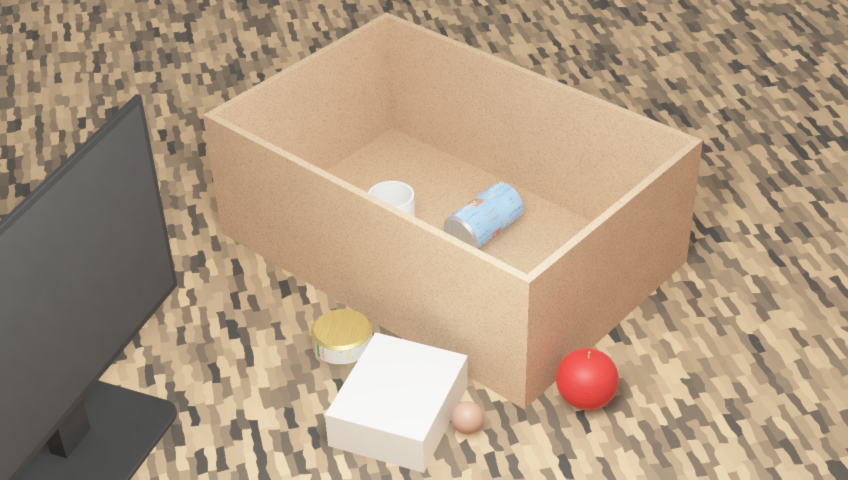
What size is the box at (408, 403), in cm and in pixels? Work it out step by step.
Real size ≈ 14.5 cm
Endpoints: (343, 385), (450, 415)
Apparent size = √((450 - 343)² + (415 - 385)²) = 111 px
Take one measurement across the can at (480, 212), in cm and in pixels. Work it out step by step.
Real size ≈ 6.4 cm
Endpoints: (472, 200), (497, 234)
Apparent size = √((497 - 472)² + (234 - 200)²) = 42 px
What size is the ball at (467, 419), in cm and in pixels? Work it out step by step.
Real size ≈ 4.1 cm
Endpoints: (467, 401), (467, 433)
Apparent size = 433 - 401 = 32 px
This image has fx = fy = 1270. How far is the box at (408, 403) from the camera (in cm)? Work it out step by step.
Distance = focal length · real size / apparent size = 1270 · 14.5 / 111 = 165.9 cm
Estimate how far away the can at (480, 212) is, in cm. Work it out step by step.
Distance = focal length · real size / apparent size = 1270 · 6.4 / 42 = 193.5 cm
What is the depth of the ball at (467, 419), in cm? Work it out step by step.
Distance = focal length · real size / apparent size = 1270 · 4.1 / 32 = 162.7 cm
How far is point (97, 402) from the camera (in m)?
1.696
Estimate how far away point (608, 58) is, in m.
2.388
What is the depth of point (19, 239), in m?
1.409
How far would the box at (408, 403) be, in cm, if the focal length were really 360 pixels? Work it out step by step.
Distance = focal length · real size / apparent size = 360 · 14.5 / 111 = 47.0 cm
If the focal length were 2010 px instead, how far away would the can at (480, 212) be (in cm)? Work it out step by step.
Distance = focal length · real size / apparent size = 2010 · 6.4 / 42 = 306.3 cm
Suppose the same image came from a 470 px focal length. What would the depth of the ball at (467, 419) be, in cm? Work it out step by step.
Distance = focal length · real size / apparent size = 470 · 4.1 / 32 = 60.2 cm
